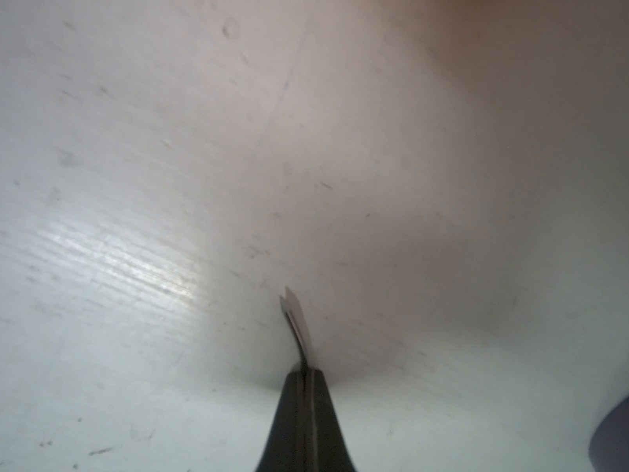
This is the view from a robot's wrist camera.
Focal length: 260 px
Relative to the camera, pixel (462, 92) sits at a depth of 6.3 centimeters.
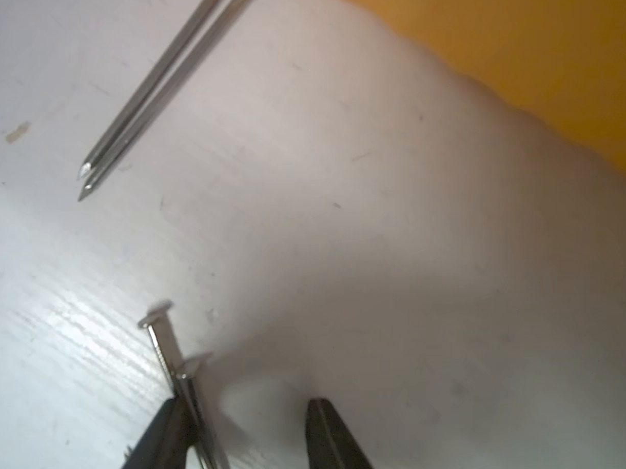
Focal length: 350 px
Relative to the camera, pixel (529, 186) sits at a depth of 10.1 centimeters.
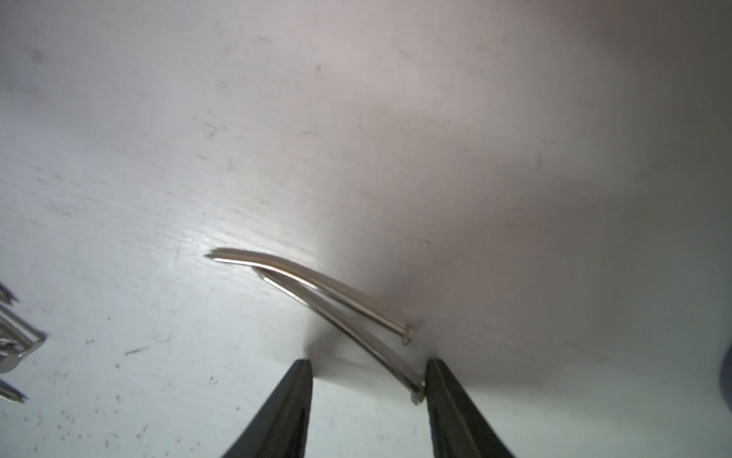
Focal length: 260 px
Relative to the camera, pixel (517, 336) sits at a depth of 9.1 centimeters.
